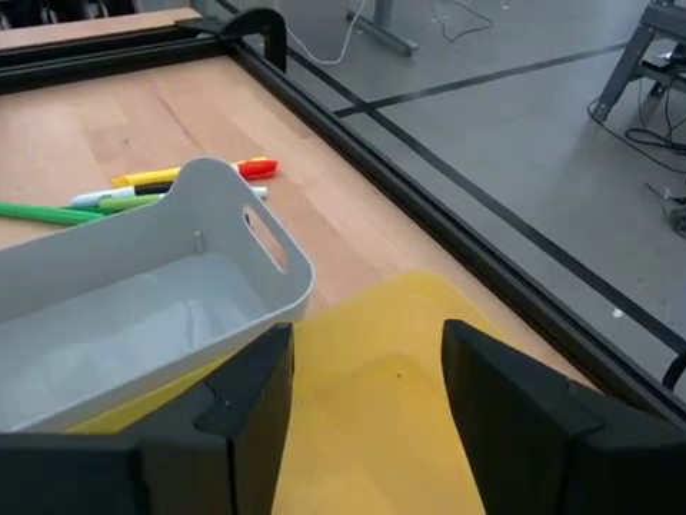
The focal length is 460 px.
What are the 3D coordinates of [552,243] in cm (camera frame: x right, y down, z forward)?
(76.1, -4.9, 172.6)

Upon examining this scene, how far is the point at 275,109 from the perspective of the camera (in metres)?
0.508

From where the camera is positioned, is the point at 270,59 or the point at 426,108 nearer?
the point at 270,59

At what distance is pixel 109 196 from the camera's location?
36.7 centimetres

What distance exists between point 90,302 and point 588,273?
1.671 m

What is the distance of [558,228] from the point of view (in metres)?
1.788

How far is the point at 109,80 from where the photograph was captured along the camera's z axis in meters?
0.517

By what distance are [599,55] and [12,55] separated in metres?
3.431

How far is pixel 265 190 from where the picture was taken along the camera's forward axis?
0.399 meters

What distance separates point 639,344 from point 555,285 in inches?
11.46

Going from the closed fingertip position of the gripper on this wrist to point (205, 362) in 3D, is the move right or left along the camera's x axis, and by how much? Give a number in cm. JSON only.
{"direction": "left", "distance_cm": 6.7}

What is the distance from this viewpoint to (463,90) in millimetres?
2522

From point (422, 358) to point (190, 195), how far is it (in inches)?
7.26

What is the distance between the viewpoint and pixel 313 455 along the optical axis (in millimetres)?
248

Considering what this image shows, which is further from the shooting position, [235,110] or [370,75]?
[370,75]

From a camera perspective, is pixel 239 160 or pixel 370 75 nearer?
pixel 239 160

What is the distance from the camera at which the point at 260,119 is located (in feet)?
1.610

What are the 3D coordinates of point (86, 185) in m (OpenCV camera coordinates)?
(-0.222, -0.062, 0.388)

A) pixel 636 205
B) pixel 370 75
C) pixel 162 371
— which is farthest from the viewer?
pixel 370 75

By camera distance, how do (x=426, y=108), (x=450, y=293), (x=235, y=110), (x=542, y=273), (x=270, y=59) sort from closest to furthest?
(x=450, y=293), (x=235, y=110), (x=270, y=59), (x=542, y=273), (x=426, y=108)

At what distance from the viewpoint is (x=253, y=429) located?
0.068m

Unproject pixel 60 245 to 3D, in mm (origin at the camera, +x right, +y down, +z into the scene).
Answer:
(-173, -7, 273)

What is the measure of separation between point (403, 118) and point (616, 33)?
2146 millimetres

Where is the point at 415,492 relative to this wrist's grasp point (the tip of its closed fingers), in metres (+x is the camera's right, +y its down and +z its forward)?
(0.032, 0.103, 0.132)

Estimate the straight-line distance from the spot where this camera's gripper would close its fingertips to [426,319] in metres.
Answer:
0.173

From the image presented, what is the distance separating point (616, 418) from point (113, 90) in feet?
1.864

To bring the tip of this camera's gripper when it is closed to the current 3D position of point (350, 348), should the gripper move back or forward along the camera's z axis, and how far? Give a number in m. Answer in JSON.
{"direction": "forward", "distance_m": 0.164}
